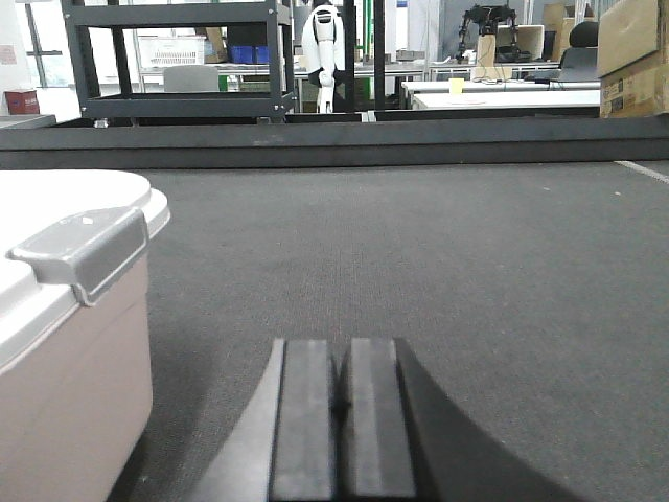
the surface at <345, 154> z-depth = 1.011 meters
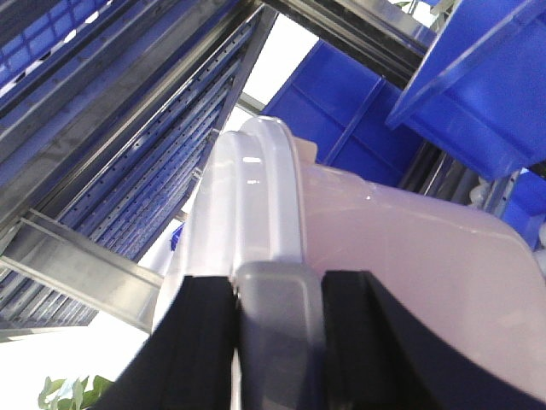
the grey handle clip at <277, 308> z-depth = 0.093 meters
